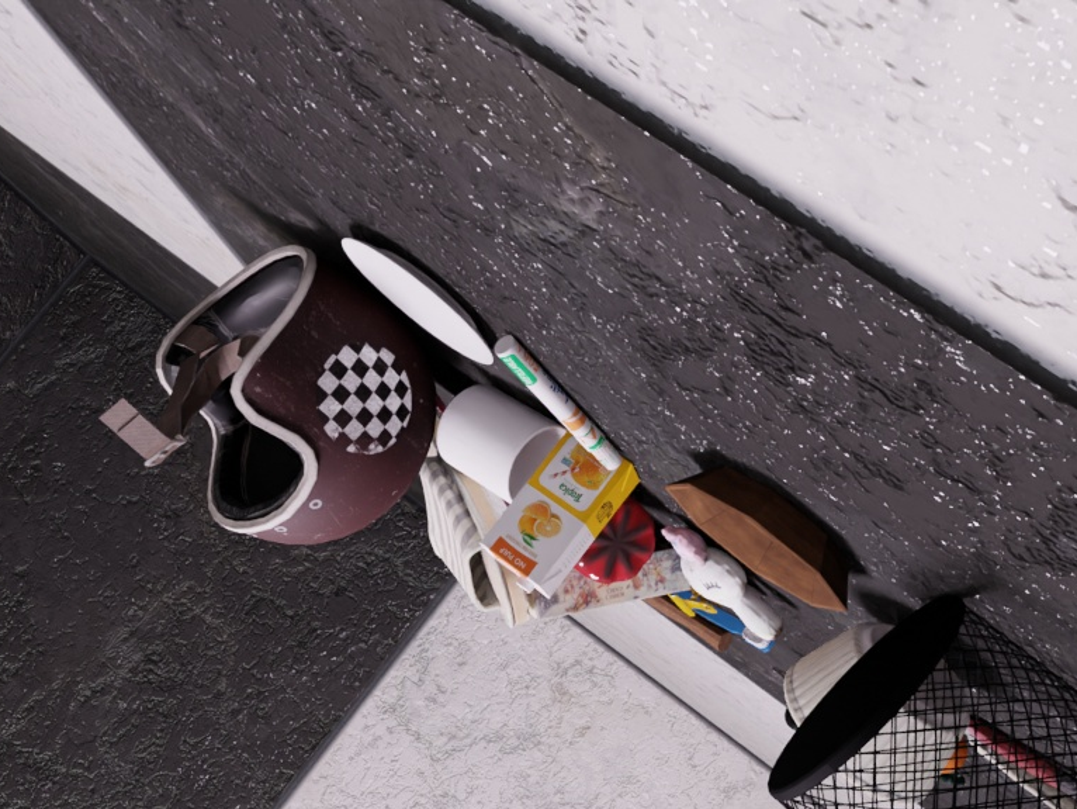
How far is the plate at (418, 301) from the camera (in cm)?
91.7
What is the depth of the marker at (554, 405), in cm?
90.7
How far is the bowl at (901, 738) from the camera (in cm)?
81.0
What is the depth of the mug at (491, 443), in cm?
105.4
